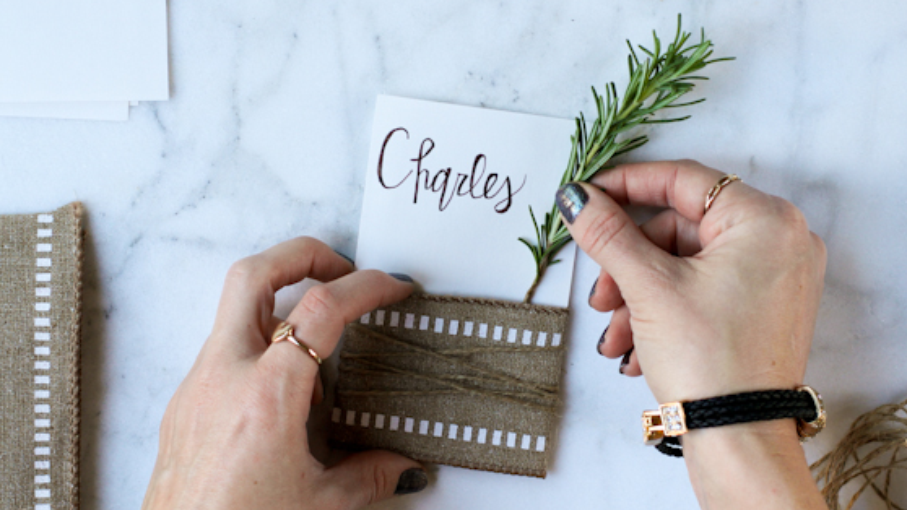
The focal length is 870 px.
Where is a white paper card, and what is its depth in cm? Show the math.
Location: (462, 198)
Endpoints: (373, 137), (571, 273)
Span in pixels = √((571 − 373)² + (273 − 137)²) = 240 px
Real span ≈ 9.7 cm
Depth = focal length × real span ÷ span in pixels = 870 × 9.7 ÷ 240 = 35.2 cm
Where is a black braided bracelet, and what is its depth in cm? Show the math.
Location: (733, 413)
Endpoints: (644, 426), (823, 403)
Span in pixels = √((823 − 644)² + (426 − 403)²) = 180 px
Real span ≈ 5.8 cm
Depth = focal length × real span ÷ span in pixels = 870 × 5.8 ÷ 180 = 28.0 cm
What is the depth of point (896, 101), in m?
0.348
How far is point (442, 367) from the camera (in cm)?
34.6
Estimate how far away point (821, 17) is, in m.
0.346
